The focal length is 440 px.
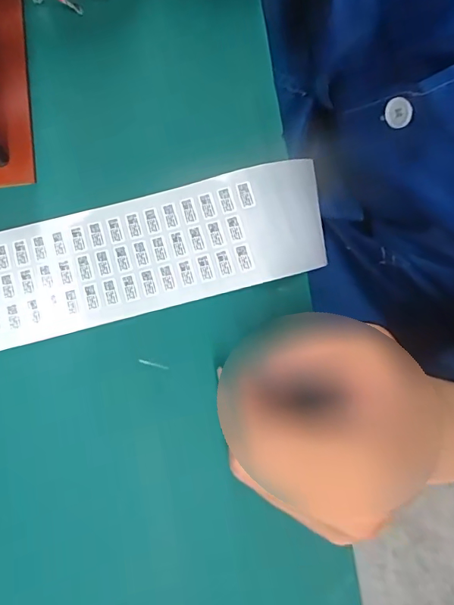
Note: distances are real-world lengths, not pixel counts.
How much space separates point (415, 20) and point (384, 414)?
21.8 centimetres

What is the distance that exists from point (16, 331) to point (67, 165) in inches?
3.98

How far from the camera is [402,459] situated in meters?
0.207

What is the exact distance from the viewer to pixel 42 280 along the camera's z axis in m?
0.233

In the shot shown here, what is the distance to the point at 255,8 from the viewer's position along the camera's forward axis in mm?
273

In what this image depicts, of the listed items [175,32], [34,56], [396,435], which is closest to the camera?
[396,435]

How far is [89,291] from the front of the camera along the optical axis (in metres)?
0.241

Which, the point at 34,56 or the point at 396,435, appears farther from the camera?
the point at 34,56

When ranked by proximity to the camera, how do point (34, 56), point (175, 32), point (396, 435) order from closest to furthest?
point (396, 435) → point (34, 56) → point (175, 32)

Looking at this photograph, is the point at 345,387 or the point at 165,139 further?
the point at 165,139

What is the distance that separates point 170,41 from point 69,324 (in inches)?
7.52

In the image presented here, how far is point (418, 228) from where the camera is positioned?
0.352m

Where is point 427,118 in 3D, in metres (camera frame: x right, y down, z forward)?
(0.115, -0.115, 0.290)

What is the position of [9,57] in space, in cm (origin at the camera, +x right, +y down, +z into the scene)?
(-13.2, -15.0, 22.9)

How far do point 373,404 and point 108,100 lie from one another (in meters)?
0.216

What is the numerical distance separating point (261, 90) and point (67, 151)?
127 mm

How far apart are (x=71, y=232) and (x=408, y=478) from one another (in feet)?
0.619

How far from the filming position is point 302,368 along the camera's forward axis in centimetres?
22.1

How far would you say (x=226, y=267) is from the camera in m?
0.256

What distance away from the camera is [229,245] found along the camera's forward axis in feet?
0.840

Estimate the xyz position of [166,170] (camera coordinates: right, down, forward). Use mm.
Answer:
(-38, -81, 256)

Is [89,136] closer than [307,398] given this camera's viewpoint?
No

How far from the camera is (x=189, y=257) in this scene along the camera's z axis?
0.254 metres
